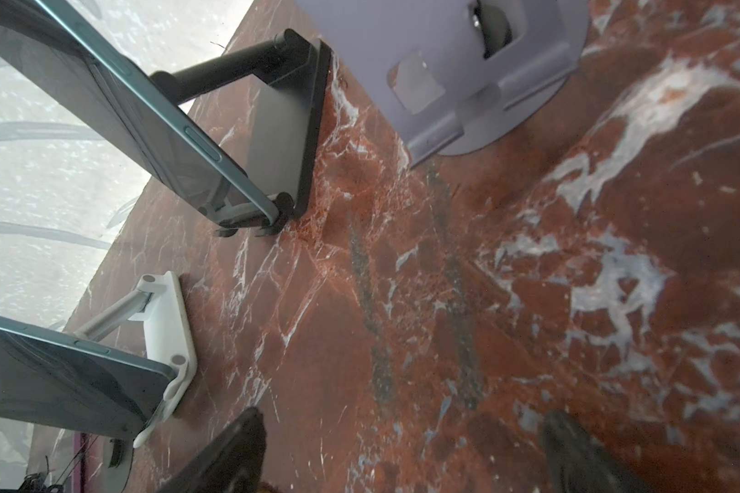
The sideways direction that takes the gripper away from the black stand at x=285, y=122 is right.
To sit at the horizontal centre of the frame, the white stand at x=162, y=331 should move right.
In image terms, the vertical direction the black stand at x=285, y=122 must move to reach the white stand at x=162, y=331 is down.
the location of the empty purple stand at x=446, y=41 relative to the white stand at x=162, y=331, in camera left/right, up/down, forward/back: 22 cm right, 13 cm up and 17 cm back
